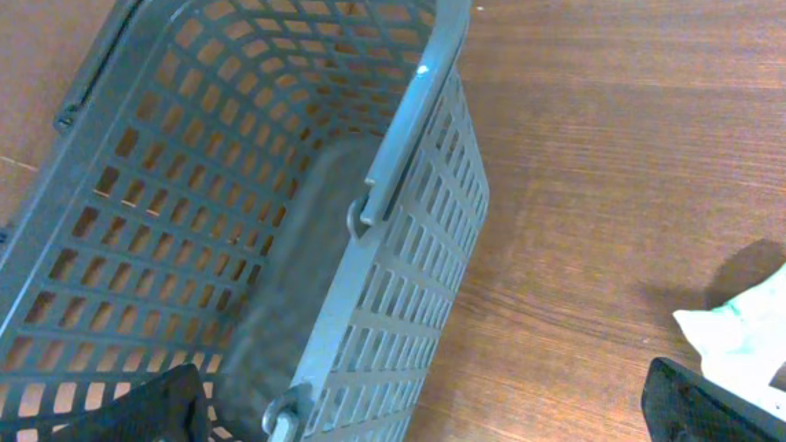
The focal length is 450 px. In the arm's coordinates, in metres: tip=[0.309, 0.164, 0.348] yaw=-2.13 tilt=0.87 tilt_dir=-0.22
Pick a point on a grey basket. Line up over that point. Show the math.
Grey basket: pixel (238, 240)
Where the gripper would land: (568, 392)
Gap right in the image: about -0.325 m
Gap up in the image: about 0.153 m
Image right, in the arm's axes = (cos(yaw), sin(yaw)) = (cos(-2.13), sin(-2.13)) = (-0.531, -0.848)
Image up, in the arm's axes = (-sin(yaw), cos(yaw)) = (0.848, -0.531)
Move = gap right * image right + gap up * image up = -0.325 * (-0.531, -0.848) + 0.153 * (0.848, -0.531) = (0.302, 0.194) m
Goal = tip + move = (0.309, 0.164) + (0.302, 0.194) = (0.611, 0.358) m
Distance to move = sqrt(0.302^2 + 0.194^2) = 0.359 m
Already lined up (within 0.02 m)? 0.359 >= 0.02, so no
